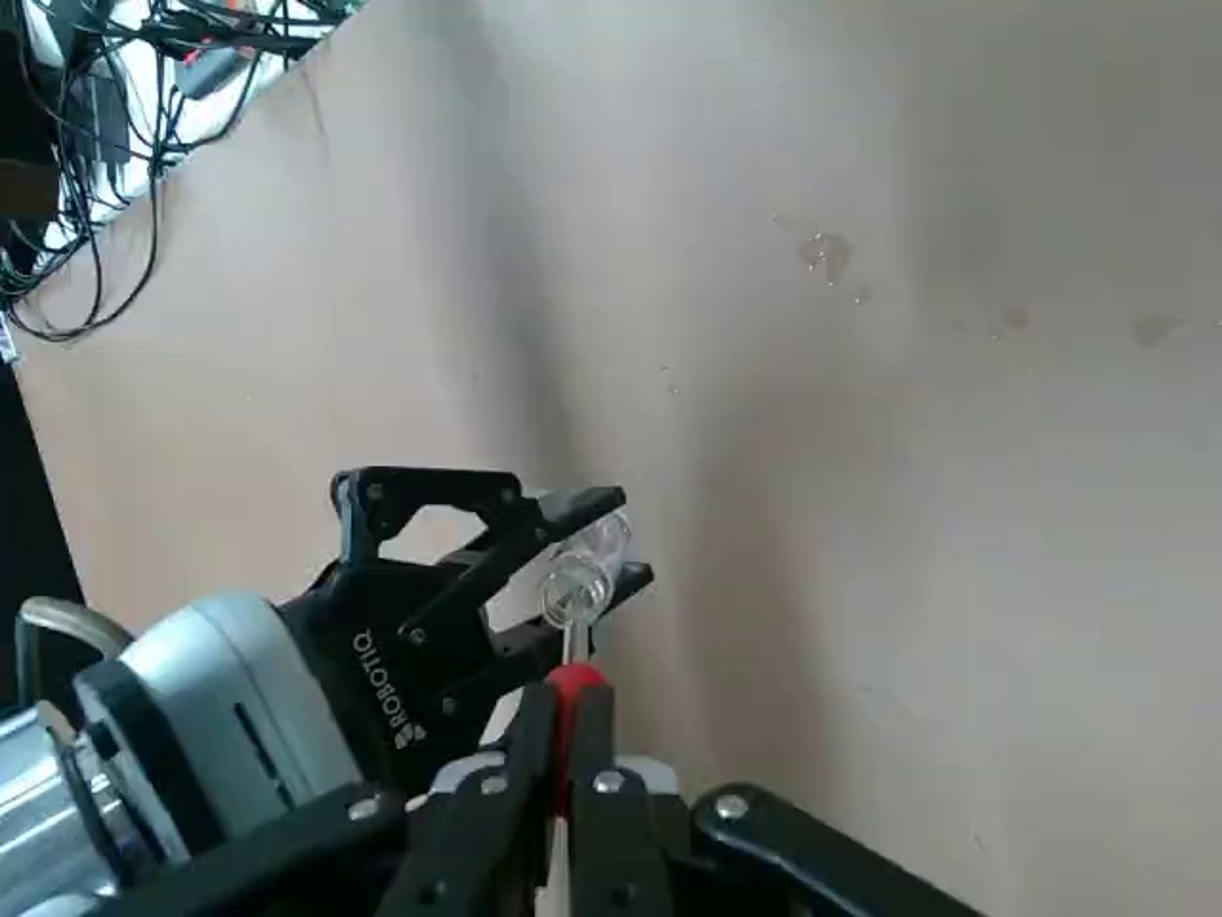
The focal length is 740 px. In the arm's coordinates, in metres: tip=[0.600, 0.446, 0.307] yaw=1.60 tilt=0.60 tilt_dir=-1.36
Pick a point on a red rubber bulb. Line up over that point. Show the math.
Red rubber bulb: at (575, 681)
Spot straight below the gripper: (914, 457)
Error right in the picture ≈ 0.003 m
Error up in the picture ≈ 0.012 m, after correcting for the viewing angle (in raw pixels, the point is below the landing spot)
Picture right, in the arm's axes = (cos(yaw), sin(yaw)) = (cos(1.60), sin(1.60)) = (-0.029, 1.000)
Picture up, in the arm's axes = (-sin(yaw), cos(yaw)) = (-1.000, -0.029)
Move = error right × picture right + error up × picture up = 0.003 × (-0.029, 1.000) + 0.012 × (-1.000, -0.029) = (-0.012, 0.003) m
New position = tip + move = (0.600, 0.446) + (-0.012, 0.003) = (0.588, 0.449) m
Length of the move = √((-0.012)² + 0.003²) = 0.012 m
Already lined up (within 0.02 m)? 0.012 < 0.02, so yes
